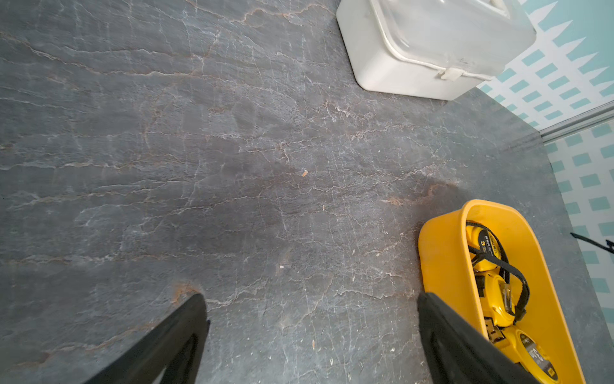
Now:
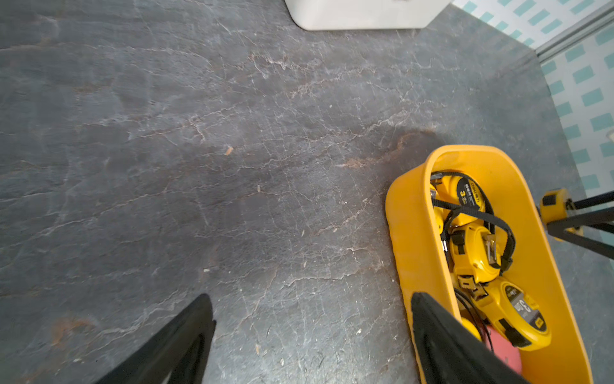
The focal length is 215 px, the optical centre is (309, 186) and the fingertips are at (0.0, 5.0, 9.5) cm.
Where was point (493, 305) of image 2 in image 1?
[510, 348]
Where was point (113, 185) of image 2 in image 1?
[225, 184]
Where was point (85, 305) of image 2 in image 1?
[196, 275]
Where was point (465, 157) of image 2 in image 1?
[485, 212]
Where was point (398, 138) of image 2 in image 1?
[429, 187]
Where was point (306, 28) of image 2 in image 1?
[366, 88]
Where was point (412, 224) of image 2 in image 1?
[447, 259]
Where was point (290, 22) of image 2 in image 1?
[354, 82]
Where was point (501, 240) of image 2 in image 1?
[515, 291]
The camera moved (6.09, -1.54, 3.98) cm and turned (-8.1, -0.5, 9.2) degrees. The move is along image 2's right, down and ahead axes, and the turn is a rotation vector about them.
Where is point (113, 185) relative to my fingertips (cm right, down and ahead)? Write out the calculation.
In image 1: (225, 184)
Lens distortion: small
Corrected for the turn = (225, 184) rotated by (8.1, 0.5, -9.2) degrees = (225, 167)
Parallax in x = 225 − 113 = 112 px
Pixels from centre = 225 − 309 = -84 px
Depth = (focal length × move right − pixels from centre × move ahead) ÷ parallax = (215 × 6.09 − (-84) × 3.98) ÷ 112 = (1309.35 − (-334.32)) ÷ 112 = 1643.67 ÷ 112 = 14.7 cm
Right of the camera = (x − centre x) × depth ÷ focal length = (113 − 309) × 14.7 ÷ 215 = -13.4 cm
Down from the camera = (y − centre y) × depth ÷ focal length = (185 − 186) × 14.7 ÷ 215 = -0.1 cm
From the fingertips = (right, down, depth) − fingertips = (-13.4, -0.1, 14.7) − (0.0, 5.0, 9.5) = (-13.4, -5.1, 5.2) cm
Would the fingertips close on that exact spot? no
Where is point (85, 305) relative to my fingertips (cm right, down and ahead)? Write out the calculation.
In image 1: (196, 275)
Lens distortion: small
Corrected for the turn = (196, 275) rotated by (8.1, 0.5, -9.2) degrees = (217, 256)
Parallax in x = 217 − 85 = 132 px
Pixels from centre = 217 − 309 = -92 px
Depth = (focal length × move right − pixels from centre × move ahead) ÷ parallax = (215 × 6.09 − (-92) × 3.98) ÷ 132 = (1309.35 − (-366.16)) ÷ 132 = 1675.51 ÷ 132 = 12.7 cm
Right of the camera ≈ -13.4 cm
Down from the camera ≈ 6.6 cm
From the fingertips = (right, down, depth) − fingertips = (-13.4, 6.6, 12.7) − (0.0, 5.0, 9.5) = (-13.4, 1.6, 3.2) cm
Would the fingertips close on that exact spot? no
